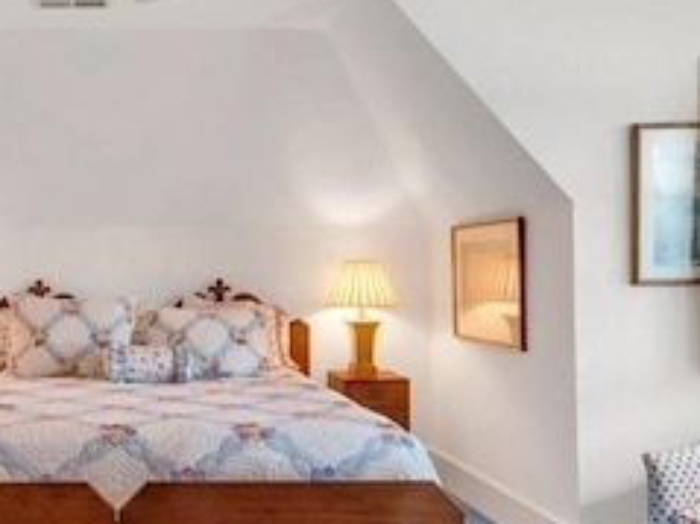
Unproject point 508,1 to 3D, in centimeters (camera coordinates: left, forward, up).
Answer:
(-59, 370, 105)

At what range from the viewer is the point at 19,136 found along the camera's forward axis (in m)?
4.22

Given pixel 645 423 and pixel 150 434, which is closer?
pixel 150 434

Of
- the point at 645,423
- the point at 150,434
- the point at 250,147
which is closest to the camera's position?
the point at 150,434

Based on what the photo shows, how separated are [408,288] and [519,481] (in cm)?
137

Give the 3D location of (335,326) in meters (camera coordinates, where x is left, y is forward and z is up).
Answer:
(0.13, 5.04, -0.38)

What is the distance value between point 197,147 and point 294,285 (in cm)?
100

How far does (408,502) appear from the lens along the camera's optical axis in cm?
275

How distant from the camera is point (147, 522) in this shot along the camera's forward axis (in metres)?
2.53

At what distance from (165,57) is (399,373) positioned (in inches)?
89.6

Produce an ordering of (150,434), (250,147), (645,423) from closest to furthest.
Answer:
(150,434)
(645,423)
(250,147)

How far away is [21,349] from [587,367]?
2.60 m

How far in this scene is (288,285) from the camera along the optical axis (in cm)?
497

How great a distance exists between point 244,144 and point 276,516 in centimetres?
247

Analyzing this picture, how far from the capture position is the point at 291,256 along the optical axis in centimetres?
498

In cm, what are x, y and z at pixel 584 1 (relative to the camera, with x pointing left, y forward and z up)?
(-88, 376, 105)

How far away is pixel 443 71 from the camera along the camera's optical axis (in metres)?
3.72

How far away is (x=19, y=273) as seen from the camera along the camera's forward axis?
4.54m

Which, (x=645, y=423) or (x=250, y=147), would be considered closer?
(x=645, y=423)

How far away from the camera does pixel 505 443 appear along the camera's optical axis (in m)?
4.34

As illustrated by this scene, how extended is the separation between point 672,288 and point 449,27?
140cm

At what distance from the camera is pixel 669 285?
152 inches
